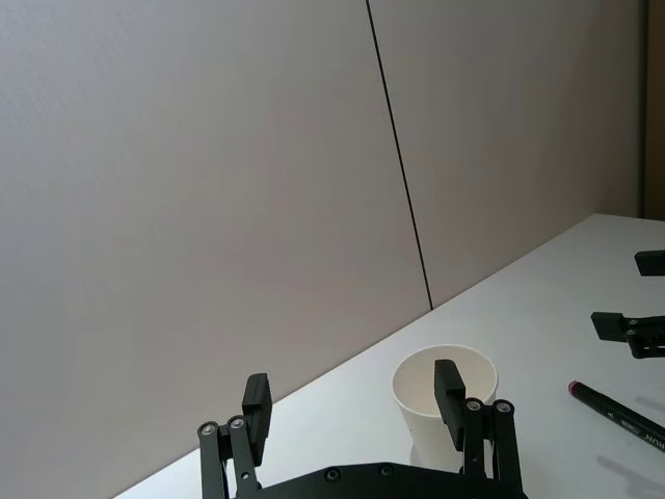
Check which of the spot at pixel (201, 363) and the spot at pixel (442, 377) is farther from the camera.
The spot at pixel (201, 363)

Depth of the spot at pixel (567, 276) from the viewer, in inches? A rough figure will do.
25 in

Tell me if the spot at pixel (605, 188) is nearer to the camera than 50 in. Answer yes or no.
Yes

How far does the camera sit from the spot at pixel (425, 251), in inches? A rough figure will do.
25 in

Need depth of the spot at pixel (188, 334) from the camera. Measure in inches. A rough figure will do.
19 in

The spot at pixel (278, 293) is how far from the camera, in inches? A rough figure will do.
21 in

